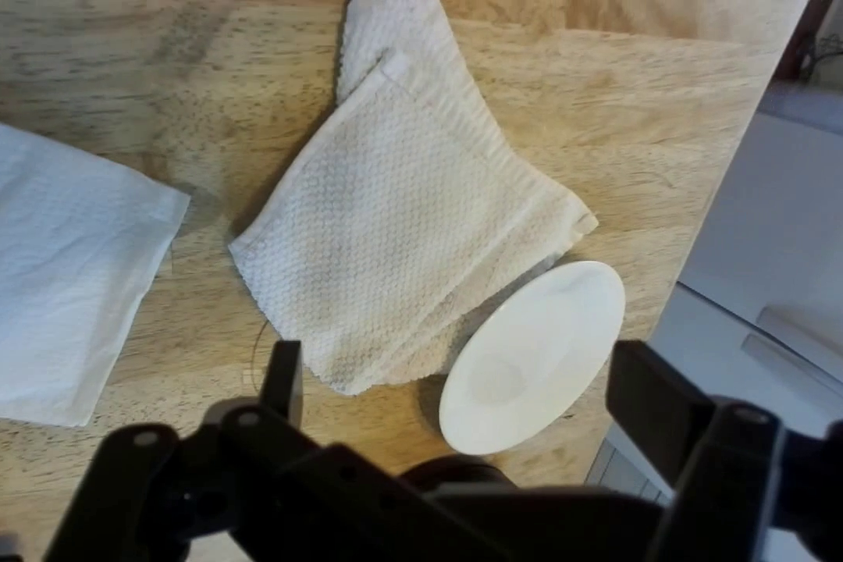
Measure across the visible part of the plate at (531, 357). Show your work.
Real span ≈ 17.3 cm
Edges: (448, 442), (617, 274)
Span in the image = √((617 − 448)² + (442 − 274)²) = 238 px
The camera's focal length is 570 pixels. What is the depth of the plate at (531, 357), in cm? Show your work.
Depth = focal length × real span ÷ span in the image = 570 × 17.3 ÷ 238 = 41.4 cm
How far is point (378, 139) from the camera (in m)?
0.282
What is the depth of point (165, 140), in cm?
25.7
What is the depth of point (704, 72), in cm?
36.2
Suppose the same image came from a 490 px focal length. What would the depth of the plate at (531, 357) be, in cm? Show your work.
Depth = focal length × real span ÷ span in the image = 490 × 17.3 ÷ 238 = 35.6 cm
